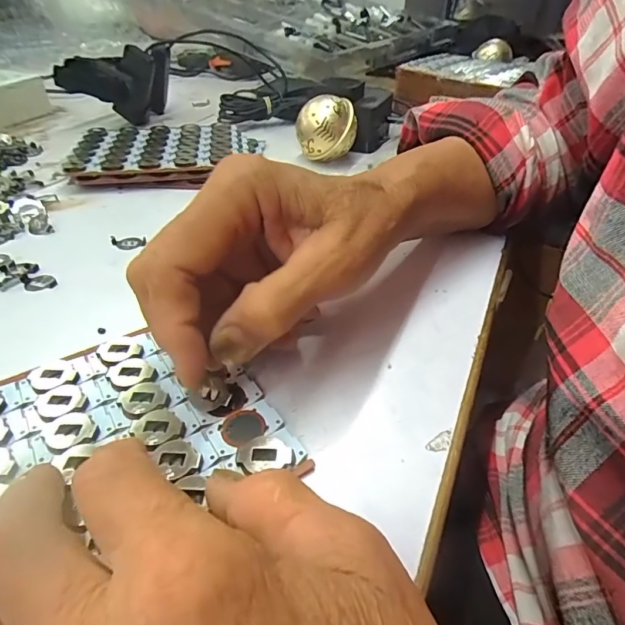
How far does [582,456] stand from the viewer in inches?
7.68

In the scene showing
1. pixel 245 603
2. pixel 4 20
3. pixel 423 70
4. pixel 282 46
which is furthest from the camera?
pixel 4 20

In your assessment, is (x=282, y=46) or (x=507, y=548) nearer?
(x=507, y=548)

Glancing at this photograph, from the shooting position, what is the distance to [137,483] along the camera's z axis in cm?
11.5

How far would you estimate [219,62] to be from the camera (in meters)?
0.691

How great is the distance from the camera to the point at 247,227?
0.570 ft

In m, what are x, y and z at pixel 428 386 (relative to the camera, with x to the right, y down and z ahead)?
(0.054, 0.035, 0.207)

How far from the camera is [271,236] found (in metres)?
0.180

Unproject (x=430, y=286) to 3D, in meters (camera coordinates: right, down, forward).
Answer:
(0.072, -0.016, 0.269)

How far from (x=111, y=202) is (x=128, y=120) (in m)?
0.195

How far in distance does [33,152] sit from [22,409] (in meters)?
0.342

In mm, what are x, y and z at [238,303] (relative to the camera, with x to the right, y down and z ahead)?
(-29, -3, 175)

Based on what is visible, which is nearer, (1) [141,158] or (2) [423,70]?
(1) [141,158]

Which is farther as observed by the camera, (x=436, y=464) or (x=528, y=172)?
(x=528, y=172)

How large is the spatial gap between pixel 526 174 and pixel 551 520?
19.6 centimetres

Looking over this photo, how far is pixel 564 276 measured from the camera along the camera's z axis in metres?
0.222

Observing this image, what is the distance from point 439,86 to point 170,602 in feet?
1.780

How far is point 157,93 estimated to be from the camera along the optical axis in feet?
1.731

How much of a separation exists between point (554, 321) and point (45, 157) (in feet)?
1.501

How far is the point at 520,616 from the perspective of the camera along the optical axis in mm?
234

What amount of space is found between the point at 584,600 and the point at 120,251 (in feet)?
1.018

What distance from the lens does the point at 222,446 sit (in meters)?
0.179

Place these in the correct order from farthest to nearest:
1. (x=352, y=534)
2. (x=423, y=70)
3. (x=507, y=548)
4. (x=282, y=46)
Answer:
(x=282, y=46)
(x=423, y=70)
(x=507, y=548)
(x=352, y=534)
